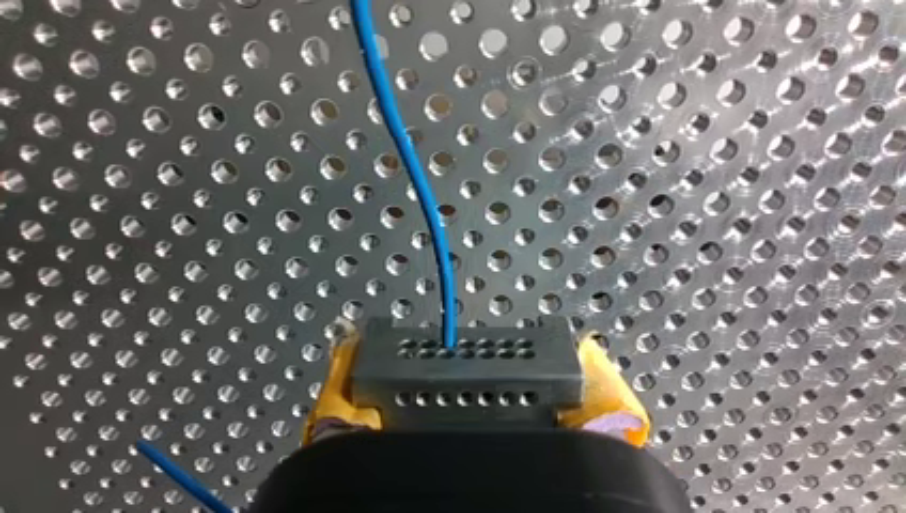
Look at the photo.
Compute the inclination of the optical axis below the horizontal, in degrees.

65

